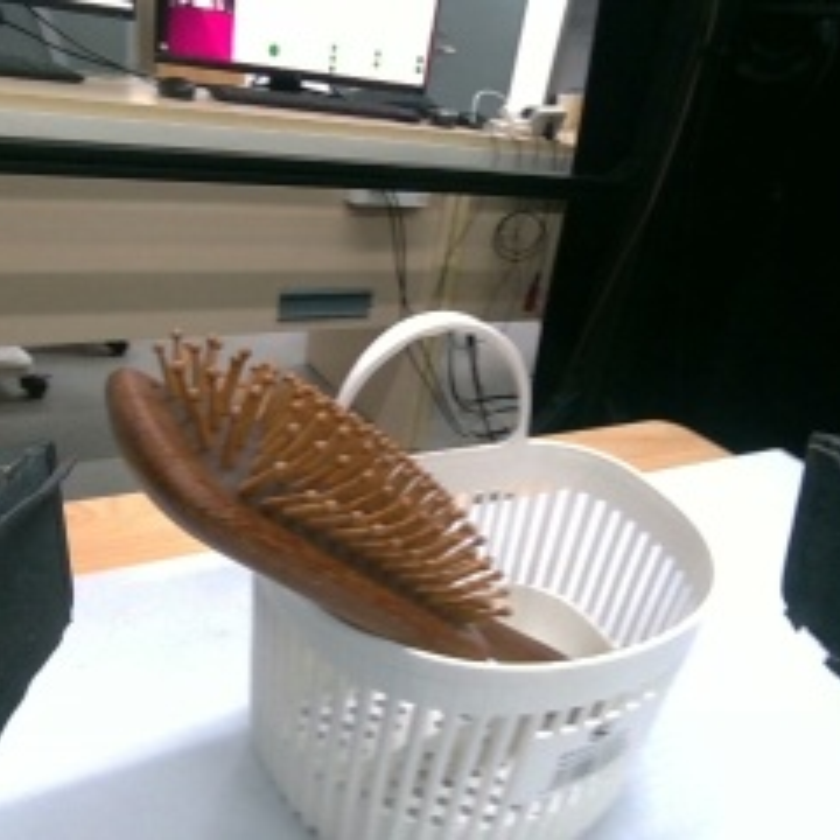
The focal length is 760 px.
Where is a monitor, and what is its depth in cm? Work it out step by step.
Pixel: (355, 43)
Opposite edges: (159, 45), (432, 45)
Span in pixels = 432 − 159 = 273 px
Actual span ≈ 60.1 cm
Depth = focal length × actual span ÷ span in pixels = 760 × 60.1 ÷ 273 = 167.3 cm
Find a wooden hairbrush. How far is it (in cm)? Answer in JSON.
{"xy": [281, 481], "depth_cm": 17.0}
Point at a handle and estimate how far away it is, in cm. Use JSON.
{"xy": [425, 323], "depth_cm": 26.5}
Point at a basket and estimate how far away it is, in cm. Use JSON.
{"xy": [414, 743], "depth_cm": 21.1}
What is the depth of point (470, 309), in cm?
171.0
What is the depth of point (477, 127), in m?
1.617
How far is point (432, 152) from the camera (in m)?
1.433
